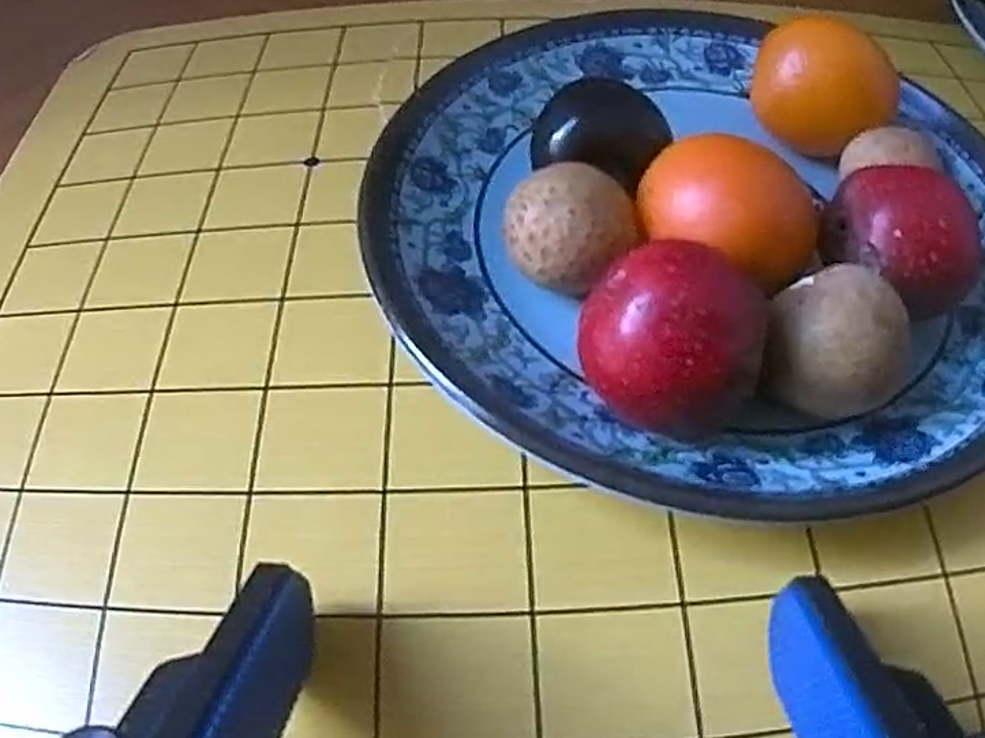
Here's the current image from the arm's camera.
To pick up the fruit at (x=674, y=326), how wide is it across (millimeters)?
28
Which has the larger depth value, the blue-rimmed plate at (x=491, y=338) or the fruit at (x=674, y=326)?
blue-rimmed plate
